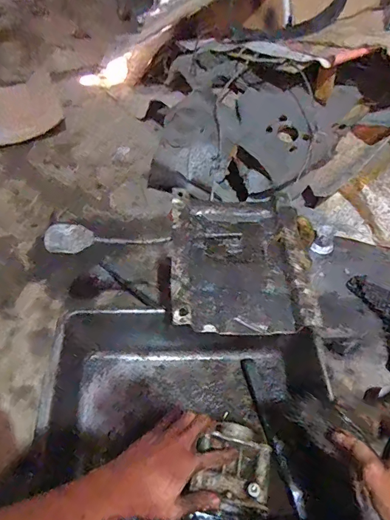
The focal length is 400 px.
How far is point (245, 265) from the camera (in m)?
0.524
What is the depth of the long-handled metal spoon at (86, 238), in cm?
56.6
